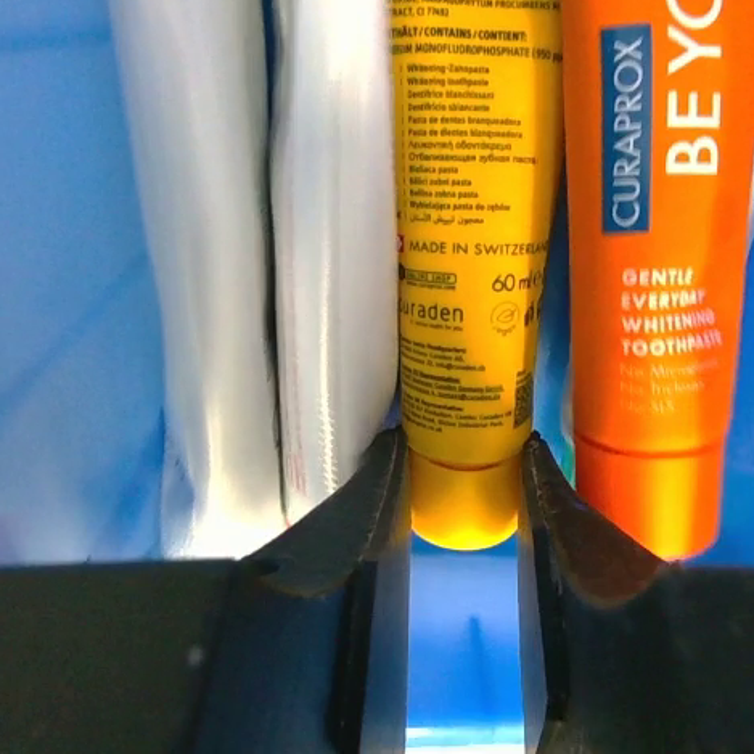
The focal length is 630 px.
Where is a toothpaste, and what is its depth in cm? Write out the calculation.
Pixel: (462, 274)
Endpoints: (401, 266), (545, 266)
Size in pixels = 545 - 401 = 144 px
Real size ≈ 2.7 cm
Distance from the camera = focal length * real size / size in pixels = 630 * 2.7 / 144 = 11.8 cm
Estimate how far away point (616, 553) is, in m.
0.079
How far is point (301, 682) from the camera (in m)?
0.056
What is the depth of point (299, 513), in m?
0.139
